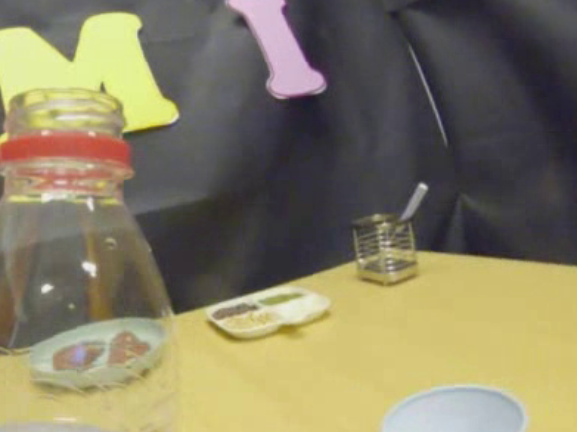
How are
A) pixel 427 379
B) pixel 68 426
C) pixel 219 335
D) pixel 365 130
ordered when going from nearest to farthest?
pixel 68 426
pixel 427 379
pixel 219 335
pixel 365 130

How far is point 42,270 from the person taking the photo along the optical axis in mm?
84

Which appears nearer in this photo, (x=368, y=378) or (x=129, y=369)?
(x=129, y=369)

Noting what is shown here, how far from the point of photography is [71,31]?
815 millimetres

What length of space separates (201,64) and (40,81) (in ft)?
1.065

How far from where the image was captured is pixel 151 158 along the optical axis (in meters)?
0.839

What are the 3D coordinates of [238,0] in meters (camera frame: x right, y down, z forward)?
(-0.057, -0.553, 1.016)

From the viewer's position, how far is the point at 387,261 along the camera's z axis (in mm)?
766

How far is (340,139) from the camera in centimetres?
108.7

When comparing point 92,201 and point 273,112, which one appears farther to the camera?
point 273,112

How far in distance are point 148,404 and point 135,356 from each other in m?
0.013

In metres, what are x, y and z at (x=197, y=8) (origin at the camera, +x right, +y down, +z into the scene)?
(-0.147, -0.514, 0.963)

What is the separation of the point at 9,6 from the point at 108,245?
0.948 m

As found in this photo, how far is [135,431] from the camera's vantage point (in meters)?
0.087

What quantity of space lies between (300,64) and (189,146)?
0.379 m

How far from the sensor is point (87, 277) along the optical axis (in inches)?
3.47

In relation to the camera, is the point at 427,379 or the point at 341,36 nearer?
the point at 427,379

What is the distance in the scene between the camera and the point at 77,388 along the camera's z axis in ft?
0.265

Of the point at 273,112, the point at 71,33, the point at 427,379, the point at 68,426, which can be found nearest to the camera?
the point at 68,426

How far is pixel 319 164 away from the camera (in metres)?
1.045

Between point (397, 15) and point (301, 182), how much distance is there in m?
0.693

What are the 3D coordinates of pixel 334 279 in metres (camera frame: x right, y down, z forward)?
(0.084, 0.119, 0.837)

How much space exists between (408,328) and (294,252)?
0.443 metres
